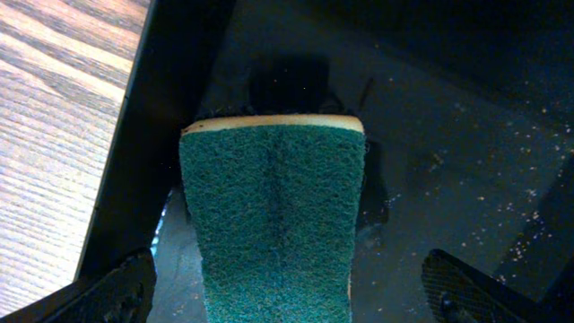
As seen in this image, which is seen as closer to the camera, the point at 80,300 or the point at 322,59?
the point at 80,300

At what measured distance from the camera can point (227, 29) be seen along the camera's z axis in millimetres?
103

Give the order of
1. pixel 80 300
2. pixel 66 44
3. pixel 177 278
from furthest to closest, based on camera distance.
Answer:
pixel 177 278 > pixel 66 44 > pixel 80 300

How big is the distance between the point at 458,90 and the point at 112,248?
0.438 feet

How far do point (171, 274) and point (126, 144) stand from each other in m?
0.07

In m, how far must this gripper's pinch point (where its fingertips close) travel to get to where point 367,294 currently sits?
0.06

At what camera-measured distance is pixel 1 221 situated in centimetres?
12.0

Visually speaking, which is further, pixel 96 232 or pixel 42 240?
pixel 42 240

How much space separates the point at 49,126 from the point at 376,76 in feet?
0.41

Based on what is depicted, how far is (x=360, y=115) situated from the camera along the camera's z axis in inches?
4.38

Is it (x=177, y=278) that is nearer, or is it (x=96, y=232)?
(x=96, y=232)

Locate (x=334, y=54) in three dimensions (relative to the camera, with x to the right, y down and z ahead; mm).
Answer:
(17, -39, 106)

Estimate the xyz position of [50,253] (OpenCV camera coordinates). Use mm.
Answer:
(-103, 39, 124)

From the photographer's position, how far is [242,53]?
10.5 cm

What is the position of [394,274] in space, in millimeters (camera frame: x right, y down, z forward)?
(46, 50, 128)

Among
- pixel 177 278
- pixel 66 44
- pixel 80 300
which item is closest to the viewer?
pixel 80 300

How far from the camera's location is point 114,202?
8.2 centimetres

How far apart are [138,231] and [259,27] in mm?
85

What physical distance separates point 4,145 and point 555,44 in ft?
0.70

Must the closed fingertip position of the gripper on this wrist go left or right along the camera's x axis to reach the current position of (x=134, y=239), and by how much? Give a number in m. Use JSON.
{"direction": "left", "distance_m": 0.055}

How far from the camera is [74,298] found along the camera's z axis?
0.06 metres

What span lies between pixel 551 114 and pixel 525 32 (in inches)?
1.32

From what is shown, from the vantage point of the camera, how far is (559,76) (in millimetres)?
109

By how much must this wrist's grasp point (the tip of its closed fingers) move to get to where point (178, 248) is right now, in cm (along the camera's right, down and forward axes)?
(-4.6, 0.3, 2.8)

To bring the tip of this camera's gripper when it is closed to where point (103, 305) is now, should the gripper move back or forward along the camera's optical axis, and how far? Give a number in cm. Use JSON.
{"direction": "back", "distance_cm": 2.5}

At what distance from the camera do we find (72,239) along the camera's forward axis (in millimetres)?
123

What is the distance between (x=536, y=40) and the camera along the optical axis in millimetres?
106
